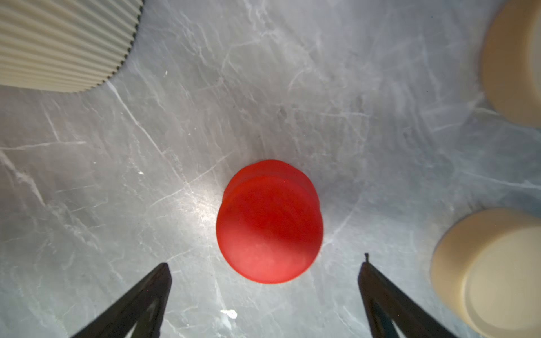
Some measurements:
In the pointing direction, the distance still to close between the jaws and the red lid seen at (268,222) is 2.1 cm.
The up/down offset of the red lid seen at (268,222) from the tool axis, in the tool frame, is 1.1 cm up.
